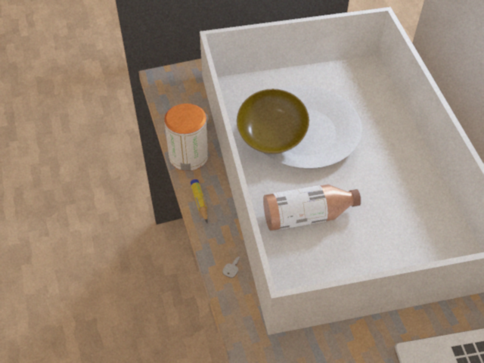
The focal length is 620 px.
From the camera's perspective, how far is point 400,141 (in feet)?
3.960

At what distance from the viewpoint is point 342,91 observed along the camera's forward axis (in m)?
1.292

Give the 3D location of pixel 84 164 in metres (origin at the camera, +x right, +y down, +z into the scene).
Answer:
(-0.561, -0.061, 2.200)

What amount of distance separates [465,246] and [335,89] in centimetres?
42.8

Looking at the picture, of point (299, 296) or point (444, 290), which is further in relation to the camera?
point (444, 290)

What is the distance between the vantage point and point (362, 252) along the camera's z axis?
104.8 centimetres

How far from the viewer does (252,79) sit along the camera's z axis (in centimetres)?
131.3

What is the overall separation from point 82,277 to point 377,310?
118.5 cm

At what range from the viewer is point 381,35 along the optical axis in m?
1.323

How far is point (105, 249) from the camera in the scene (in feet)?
6.495

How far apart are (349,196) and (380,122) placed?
244 mm

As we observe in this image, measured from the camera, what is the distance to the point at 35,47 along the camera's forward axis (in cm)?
259.6

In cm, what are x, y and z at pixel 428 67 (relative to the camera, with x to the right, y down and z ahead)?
(45.1, -27.6, 149.7)

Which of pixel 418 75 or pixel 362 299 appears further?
pixel 418 75

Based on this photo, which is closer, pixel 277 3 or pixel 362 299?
pixel 362 299

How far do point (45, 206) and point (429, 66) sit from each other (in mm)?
1313

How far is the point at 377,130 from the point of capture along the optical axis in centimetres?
122.4
